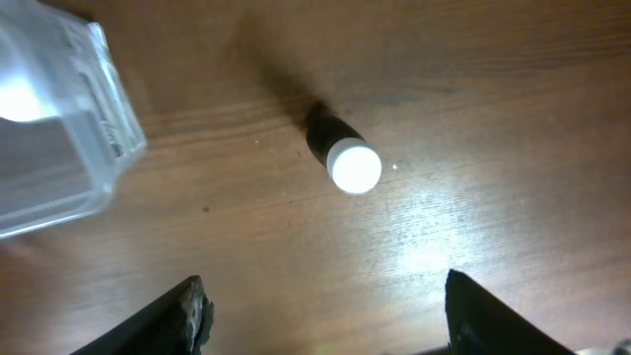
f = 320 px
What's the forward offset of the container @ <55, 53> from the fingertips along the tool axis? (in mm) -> 111 millimeters
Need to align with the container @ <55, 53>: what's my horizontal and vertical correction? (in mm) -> 140 millimeters to the left, 60 millimeters up
